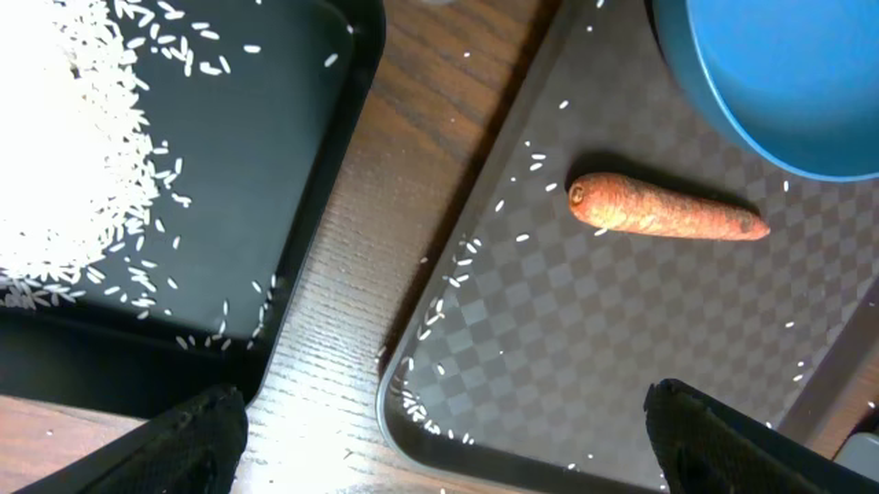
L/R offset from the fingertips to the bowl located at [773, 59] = right 17 cm
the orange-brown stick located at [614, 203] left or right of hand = right
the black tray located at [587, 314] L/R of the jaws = right
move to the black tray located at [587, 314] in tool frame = right 8 cm / down 7 cm / forward 14 cm
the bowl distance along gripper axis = 18 cm
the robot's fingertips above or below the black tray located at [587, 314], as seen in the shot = below
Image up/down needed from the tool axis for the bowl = up
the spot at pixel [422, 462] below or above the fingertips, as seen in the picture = below
